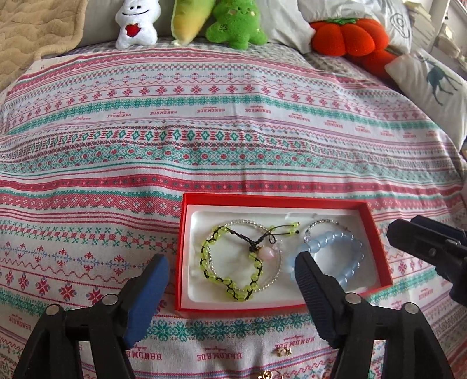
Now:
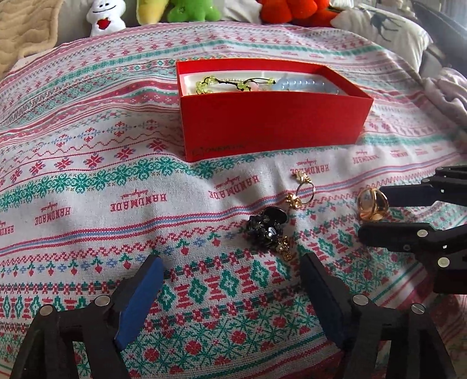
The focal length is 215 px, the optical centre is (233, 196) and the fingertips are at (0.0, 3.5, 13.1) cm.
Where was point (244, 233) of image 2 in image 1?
out of view
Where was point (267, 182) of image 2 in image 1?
[248, 357]
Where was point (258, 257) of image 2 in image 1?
out of view
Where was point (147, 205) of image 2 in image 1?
[145, 360]
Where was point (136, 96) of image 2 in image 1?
[140, 197]
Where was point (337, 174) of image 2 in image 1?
[320, 342]
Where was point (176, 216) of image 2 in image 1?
[167, 374]
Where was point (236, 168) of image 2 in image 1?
[225, 342]
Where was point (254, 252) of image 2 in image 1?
out of view
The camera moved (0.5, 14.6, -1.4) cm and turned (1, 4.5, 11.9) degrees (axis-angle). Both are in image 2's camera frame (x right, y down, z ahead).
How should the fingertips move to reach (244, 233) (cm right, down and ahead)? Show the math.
In image 1: out of view, so can't triangulate
Estimated depth ≈ 13.2 cm
Right of the camera = (x - centre x) * depth / focal length = (244 - 233) * 13.2 / 215 = 0.7 cm
Down from the camera = (y - centre y) * depth / focal length = (233 - 196) * 13.2 / 215 = 2.3 cm
From the fingertips = (right, down, depth) - fingertips = (0.7, 2.3, 13.2) - (0.0, 3.5, 13.1) = (0.7, -1.2, 0.1) cm
Is that point where the fingertips would close? maybe
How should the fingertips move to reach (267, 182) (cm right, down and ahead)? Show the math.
In image 1: (248, 357)
Lens distortion: too large to triangulate
Estimated depth ≈ 15.9 cm
Right of the camera = (x - centre x) * depth / focal length = (267 - 233) * 15.9 / 215 = 2.5 cm
Down from the camera = (y - centre y) * depth / focal length = (182 - 196) * 15.9 / 215 = -1.0 cm
From the fingertips = (right, down, depth) - fingertips = (2.5, -1.0, 15.9) - (0.0, 3.5, 13.1) = (2.5, -4.5, 2.8) cm
Is that point where the fingertips would close? no
